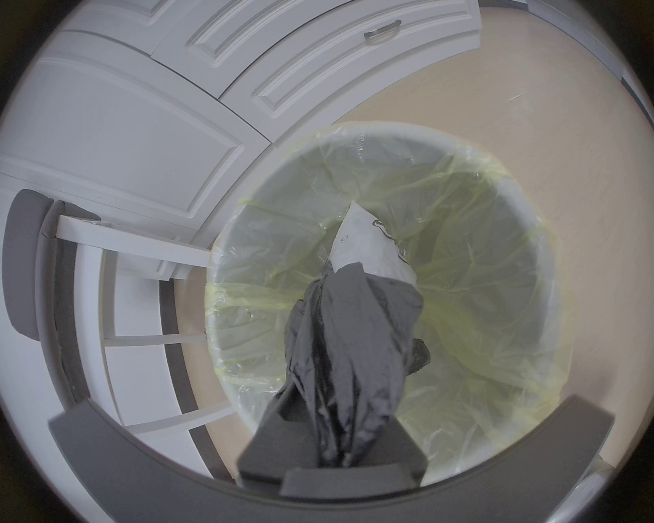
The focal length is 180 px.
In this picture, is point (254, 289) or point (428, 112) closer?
point (254, 289)

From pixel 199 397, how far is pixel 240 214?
981mm

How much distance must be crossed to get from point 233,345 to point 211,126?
45.4 centimetres

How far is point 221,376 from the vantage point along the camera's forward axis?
119mm

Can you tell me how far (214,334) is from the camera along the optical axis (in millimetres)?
133

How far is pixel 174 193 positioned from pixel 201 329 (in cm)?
52.9

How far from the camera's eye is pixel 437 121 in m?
0.285

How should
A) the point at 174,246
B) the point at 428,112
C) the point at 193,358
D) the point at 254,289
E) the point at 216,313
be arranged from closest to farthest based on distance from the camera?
the point at 216,313, the point at 254,289, the point at 174,246, the point at 428,112, the point at 193,358

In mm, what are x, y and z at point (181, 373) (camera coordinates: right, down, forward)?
(-738, 566, 637)

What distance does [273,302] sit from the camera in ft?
0.570

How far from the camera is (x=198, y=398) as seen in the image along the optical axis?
602mm

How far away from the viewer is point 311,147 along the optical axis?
105mm

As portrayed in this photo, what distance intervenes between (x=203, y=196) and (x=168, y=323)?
0.768m

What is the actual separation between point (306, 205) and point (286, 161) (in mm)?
46

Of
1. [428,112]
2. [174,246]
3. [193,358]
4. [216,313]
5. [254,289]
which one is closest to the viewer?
[216,313]

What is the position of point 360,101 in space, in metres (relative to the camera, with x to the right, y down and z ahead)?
(0.095, -0.448, 0.385)

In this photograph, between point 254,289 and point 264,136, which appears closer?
point 254,289

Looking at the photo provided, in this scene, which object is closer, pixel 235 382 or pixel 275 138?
pixel 235 382

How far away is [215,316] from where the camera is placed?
138 millimetres

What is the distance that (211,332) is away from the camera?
0.134 m

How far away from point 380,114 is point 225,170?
43.8 centimetres

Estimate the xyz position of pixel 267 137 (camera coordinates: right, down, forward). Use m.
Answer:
(-0.155, -0.324, 0.388)

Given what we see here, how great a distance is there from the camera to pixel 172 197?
39.2cm
